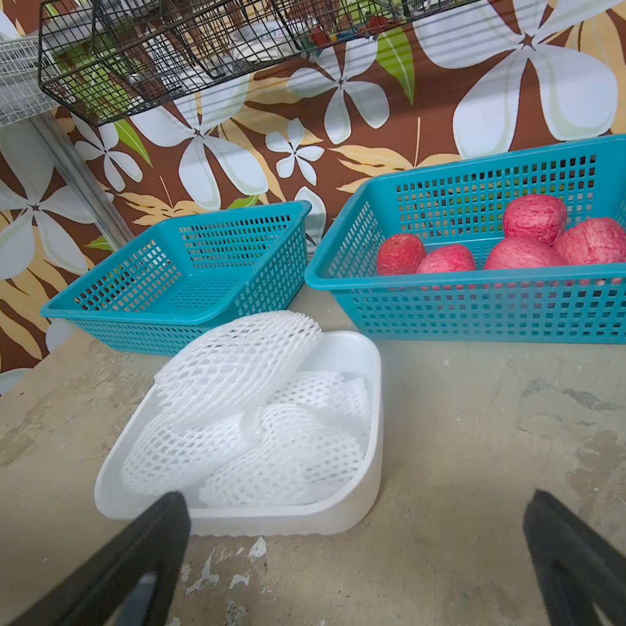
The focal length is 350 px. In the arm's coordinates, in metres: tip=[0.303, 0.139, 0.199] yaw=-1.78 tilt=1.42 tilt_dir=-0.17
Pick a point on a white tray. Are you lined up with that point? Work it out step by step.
White tray: at (347, 353)
Going straight down, the gripper lands: below the image
Gap right in the image ≈ -0.045 m
Gap up in the image ≈ 0.213 m
Image right, in the arm's axes = (cos(yaw), sin(yaw)) = (cos(-1.78), sin(-1.78)) = (-0.208, -0.978)
Image up, in the arm's axes = (-sin(yaw), cos(yaw)) = (0.978, -0.208)
Move = gap right × image right + gap up × image up = -0.045 × (-0.208, -0.978) + 0.213 × (0.978, -0.208) = (0.218, 0.000) m
New position = tip + move = (0.303, 0.139) + (0.218, 0.000) = (0.521, 0.139) m
Distance to move = √(0.218² + 0.000²) = 0.218 m
Lined up (within 0.02 m)? 0.218 ≥ 0.02, so no
